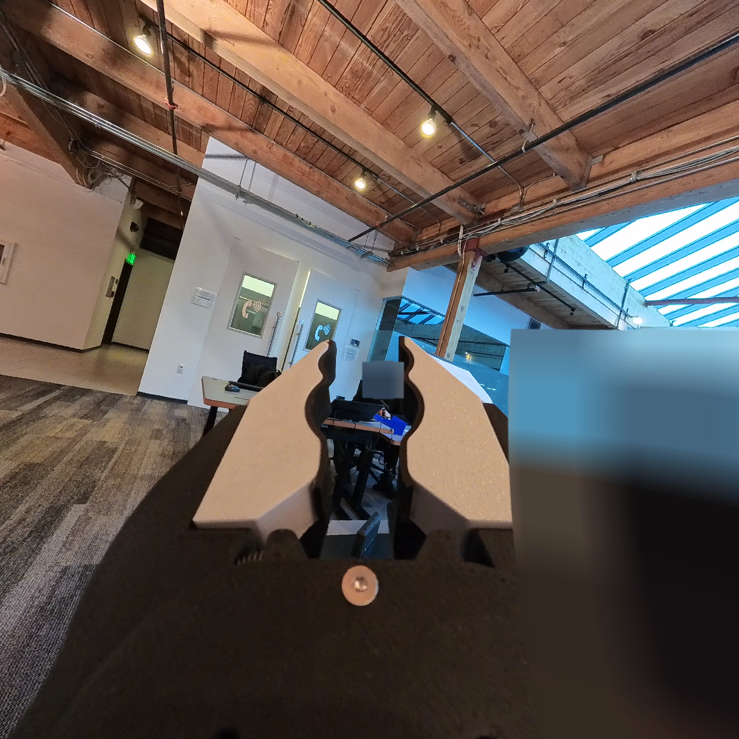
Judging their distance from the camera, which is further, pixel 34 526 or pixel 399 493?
pixel 34 526

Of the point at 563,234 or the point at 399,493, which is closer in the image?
the point at 399,493

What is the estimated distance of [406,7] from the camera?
5.825 feet

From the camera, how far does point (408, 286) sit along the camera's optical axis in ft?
16.338

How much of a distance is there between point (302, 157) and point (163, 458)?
3721mm

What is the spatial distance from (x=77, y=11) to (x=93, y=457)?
384.7 centimetres

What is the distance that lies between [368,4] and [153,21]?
197.0 centimetres

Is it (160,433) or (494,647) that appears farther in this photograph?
(160,433)

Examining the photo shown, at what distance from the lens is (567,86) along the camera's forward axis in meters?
2.218

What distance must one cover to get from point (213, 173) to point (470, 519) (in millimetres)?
5126

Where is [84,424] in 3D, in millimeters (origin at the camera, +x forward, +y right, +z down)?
(2684, -2470, 478)

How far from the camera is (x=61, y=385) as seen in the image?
351.3 cm

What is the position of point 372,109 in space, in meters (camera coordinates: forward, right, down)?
(2.880, 0.030, -2.411)

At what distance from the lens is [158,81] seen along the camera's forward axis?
3123 millimetres

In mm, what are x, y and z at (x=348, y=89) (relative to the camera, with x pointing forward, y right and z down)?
(2730, -181, -2465)

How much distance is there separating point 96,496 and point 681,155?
439.2 centimetres

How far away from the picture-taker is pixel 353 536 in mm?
756

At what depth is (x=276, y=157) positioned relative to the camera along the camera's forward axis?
12.300 feet

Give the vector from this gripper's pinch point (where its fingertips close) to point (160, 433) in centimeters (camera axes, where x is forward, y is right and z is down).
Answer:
(280.7, -199.3, 63.0)

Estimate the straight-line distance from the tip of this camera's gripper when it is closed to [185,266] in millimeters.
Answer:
4718

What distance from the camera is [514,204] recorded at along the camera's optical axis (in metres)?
3.335

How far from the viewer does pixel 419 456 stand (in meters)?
0.077

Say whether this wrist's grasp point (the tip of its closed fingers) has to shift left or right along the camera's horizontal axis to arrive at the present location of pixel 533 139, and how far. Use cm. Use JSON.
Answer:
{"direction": "right", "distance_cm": 126.3}

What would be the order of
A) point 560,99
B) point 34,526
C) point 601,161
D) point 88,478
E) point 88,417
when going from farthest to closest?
point 88,417 → point 601,161 → point 560,99 → point 88,478 → point 34,526

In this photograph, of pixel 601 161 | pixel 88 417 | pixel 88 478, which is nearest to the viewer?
pixel 88 478

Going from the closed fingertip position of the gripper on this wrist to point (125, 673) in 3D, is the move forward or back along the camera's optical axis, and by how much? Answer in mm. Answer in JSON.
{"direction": "back", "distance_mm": 111}

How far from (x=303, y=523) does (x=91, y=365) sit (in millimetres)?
6398
